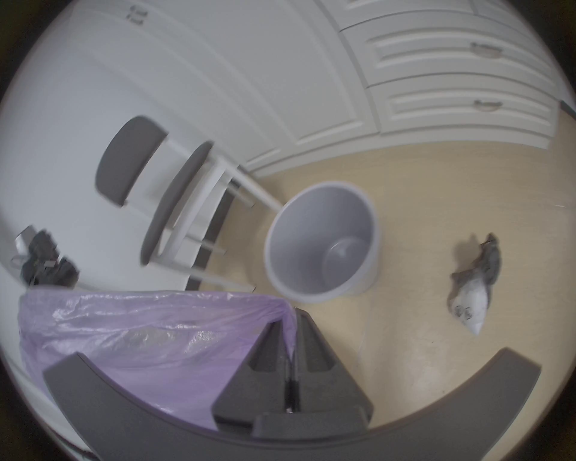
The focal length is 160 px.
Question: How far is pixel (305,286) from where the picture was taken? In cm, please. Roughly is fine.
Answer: It's roughly 33 cm from the lens.

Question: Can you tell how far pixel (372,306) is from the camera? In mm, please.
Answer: Pixel (372,306) sits about 356 mm away.

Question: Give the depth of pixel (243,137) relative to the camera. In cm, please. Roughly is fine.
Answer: The depth is 69 cm.

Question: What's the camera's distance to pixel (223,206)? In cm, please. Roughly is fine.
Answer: Maybe 108 cm.

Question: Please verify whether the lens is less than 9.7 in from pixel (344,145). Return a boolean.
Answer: False

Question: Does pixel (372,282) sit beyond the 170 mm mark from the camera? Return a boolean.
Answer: True

